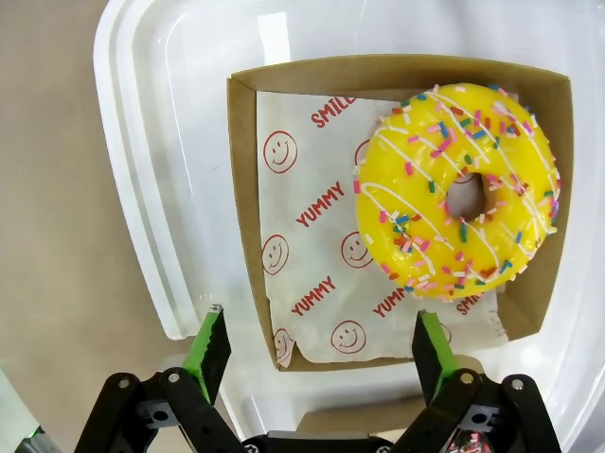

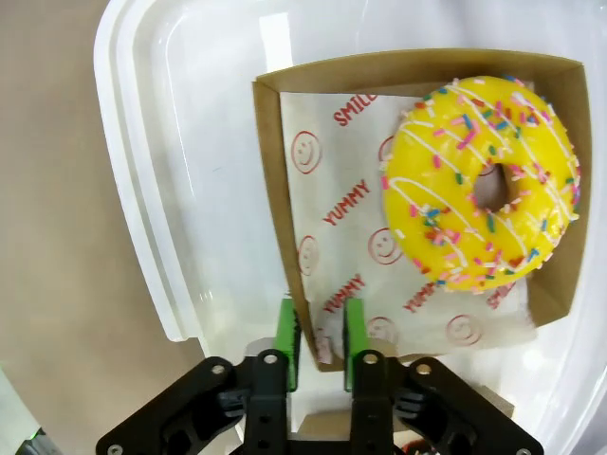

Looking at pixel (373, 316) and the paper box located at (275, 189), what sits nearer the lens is the paper box located at (275, 189).
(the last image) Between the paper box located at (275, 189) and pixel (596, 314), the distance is 9.1 inches.
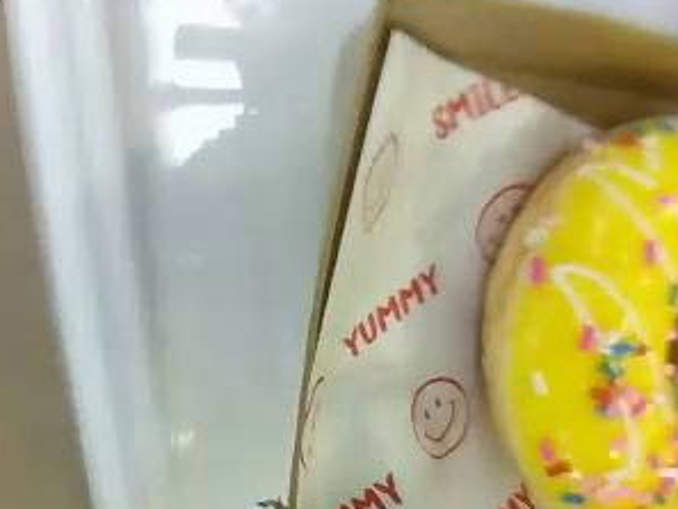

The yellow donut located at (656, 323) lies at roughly 5.9 inches from the camera.
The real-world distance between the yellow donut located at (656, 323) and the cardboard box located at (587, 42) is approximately 2.4 inches.
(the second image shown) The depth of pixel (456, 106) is 4.3 inches.
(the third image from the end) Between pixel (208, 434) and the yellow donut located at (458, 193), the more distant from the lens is the yellow donut located at (458, 193).
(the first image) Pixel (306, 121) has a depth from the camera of 5.6 inches.
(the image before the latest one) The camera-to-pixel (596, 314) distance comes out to 6.8 inches.
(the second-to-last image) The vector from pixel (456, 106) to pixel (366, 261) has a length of 3.2 inches.
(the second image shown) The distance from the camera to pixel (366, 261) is 6.2 inches.
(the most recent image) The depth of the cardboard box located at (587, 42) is 6.7 inches.
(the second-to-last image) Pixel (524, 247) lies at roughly 4.8 inches from the camera.
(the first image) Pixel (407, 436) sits 2.7 inches from the camera.
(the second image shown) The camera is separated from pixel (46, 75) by 5.4 inches.
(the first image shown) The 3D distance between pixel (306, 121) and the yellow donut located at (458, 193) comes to 3.0 inches.
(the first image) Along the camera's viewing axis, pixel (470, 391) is 3.3 inches out.
